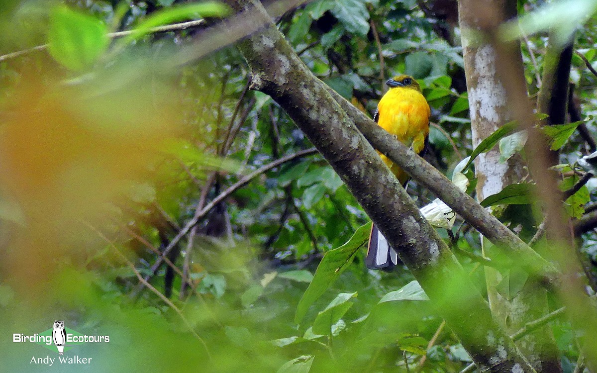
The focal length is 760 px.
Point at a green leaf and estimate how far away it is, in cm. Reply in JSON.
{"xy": [331, 269], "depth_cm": 103.8}
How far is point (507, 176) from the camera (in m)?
1.208
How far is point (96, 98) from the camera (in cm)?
63.9
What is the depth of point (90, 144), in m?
0.633
